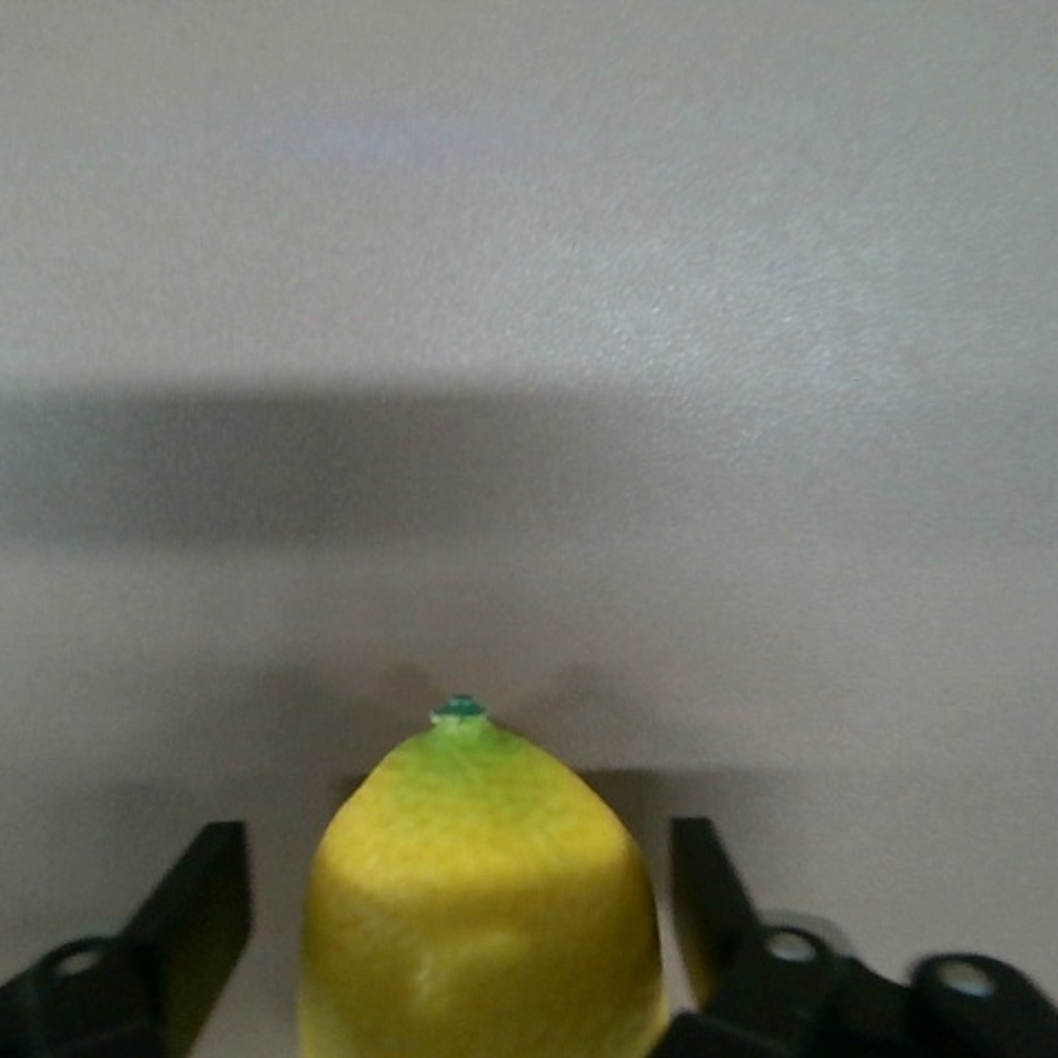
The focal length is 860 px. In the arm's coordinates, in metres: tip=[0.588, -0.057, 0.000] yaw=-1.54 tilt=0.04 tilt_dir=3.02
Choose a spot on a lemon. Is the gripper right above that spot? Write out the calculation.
Lemon: at (479, 904)
Going straight down, the gripper lands at: (460, 842)
Offset right in the picture: about 0.005 m
Offset up in the picture: about 0.013 m (as if seen from straight overhead; perspective puts the point's pixel below the landing spot)
Picture right, in the arm's axes = (cos(yaw), sin(yaw)) = (cos(-1.54), sin(-1.54)) = (0.031, -1.000)
Picture up, in the arm's axes = (-sin(yaw), cos(yaw)) = (1.000, 0.031)
Move = offset right * picture right + offset up * picture up = 0.005 * (0.031, -1.000) + 0.013 * (1.000, 0.031) = (0.013, -0.005) m
Target = tip + move = (0.588, -0.057) + (0.013, -0.005) = (0.601, -0.062) m
Length of the move = sqrt(0.013^2 + (-0.005)^2) = 0.014 m
Lined up (within 0.02 m)? 0.014 < 0.02, so yes
